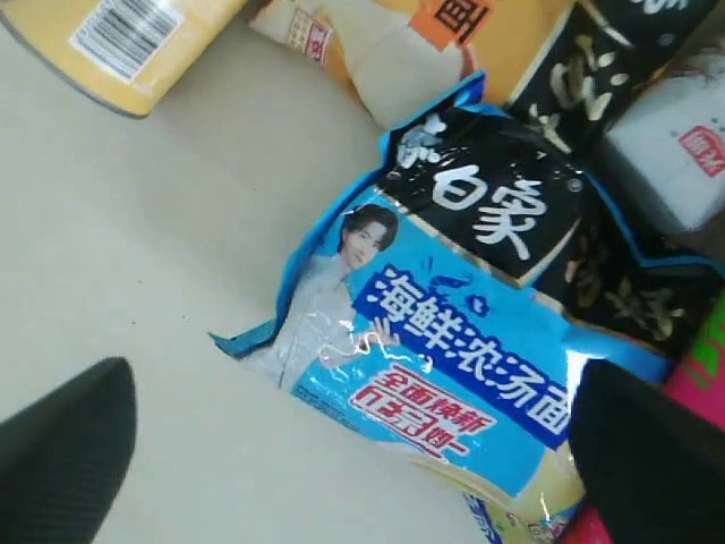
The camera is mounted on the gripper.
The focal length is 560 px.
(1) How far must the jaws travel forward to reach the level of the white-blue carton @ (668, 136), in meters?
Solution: 0.092 m
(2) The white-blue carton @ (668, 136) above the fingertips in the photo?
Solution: Yes
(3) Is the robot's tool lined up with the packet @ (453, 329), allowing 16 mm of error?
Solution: No
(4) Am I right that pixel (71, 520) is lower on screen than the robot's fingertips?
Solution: Yes
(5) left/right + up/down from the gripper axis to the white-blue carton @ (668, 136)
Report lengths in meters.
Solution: Right 0.108 m and up 0.040 m
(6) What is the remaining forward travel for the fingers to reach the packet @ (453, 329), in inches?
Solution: 2.5 in
